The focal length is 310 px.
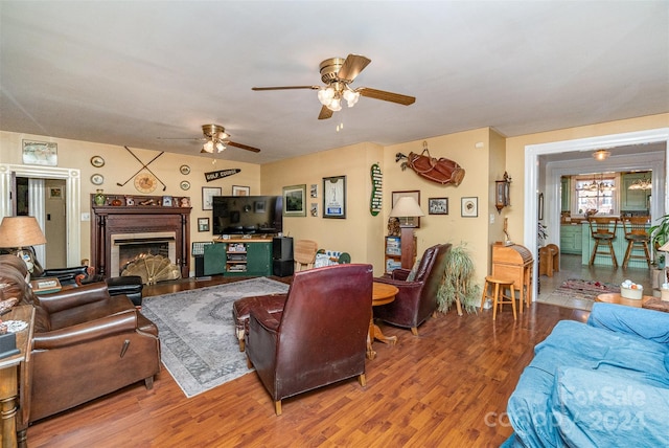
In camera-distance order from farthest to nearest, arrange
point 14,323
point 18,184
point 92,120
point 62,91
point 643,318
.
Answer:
point 18,184 > point 92,120 > point 62,91 > point 643,318 > point 14,323

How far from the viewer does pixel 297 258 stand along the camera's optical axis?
6.35m

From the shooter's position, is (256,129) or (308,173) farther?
(308,173)

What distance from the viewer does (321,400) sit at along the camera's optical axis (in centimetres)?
216

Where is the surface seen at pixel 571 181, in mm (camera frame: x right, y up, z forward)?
(6903, 1234, 8961)

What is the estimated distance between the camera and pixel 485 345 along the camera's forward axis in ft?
9.95

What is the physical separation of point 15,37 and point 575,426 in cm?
377

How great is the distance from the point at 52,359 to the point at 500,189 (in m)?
5.03

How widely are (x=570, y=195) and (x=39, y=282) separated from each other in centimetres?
1161

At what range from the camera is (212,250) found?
6133 mm

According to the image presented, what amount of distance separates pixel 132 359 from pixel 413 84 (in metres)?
3.15

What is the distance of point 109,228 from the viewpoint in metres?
5.31

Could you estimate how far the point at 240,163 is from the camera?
7.06 metres

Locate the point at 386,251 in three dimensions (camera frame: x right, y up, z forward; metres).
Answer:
(0.87, -0.46, 5.15)

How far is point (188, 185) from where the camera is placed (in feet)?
20.6

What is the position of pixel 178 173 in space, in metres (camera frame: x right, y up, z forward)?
(-3.12, 1.01, 6.14)

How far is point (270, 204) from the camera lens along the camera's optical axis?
255 inches

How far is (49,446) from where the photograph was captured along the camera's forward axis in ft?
5.69

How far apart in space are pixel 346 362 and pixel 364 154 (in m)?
3.65

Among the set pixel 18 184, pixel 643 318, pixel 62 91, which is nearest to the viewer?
pixel 643 318

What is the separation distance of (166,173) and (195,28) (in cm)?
467

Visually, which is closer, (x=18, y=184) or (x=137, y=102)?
(x=137, y=102)

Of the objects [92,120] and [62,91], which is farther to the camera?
[92,120]
